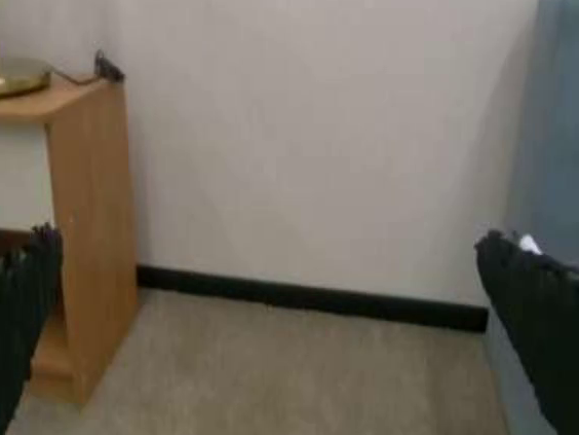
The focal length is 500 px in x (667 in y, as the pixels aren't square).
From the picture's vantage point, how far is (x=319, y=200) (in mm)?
1169

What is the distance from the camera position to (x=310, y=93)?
110.9 cm

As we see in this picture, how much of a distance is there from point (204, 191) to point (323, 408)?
18.70 inches

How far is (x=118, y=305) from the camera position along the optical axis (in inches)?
42.14

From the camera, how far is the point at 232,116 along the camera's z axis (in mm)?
1140

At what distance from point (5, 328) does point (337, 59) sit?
3.419 feet

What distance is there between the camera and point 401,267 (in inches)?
46.87

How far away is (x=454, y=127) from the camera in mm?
1091

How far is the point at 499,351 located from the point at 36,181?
91.6cm

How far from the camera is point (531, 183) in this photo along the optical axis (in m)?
0.944

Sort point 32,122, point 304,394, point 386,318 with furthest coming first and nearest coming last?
point 386,318 > point 304,394 > point 32,122

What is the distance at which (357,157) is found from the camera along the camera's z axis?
113.3cm

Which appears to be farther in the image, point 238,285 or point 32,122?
point 238,285

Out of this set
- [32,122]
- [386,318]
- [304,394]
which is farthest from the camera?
[386,318]

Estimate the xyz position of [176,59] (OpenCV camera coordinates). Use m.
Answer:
(-0.261, -0.270, 1.123)

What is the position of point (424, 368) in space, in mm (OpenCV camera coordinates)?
(285, 244, 1099)

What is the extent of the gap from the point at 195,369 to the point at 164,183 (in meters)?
0.359

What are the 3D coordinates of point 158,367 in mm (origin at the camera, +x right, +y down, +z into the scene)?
(-284, 243, 1040)

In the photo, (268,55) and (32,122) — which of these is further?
(268,55)

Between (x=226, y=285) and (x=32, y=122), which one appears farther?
(x=226, y=285)

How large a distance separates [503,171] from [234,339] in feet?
2.091

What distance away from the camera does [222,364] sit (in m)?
1.064

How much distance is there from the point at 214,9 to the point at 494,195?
2.204ft
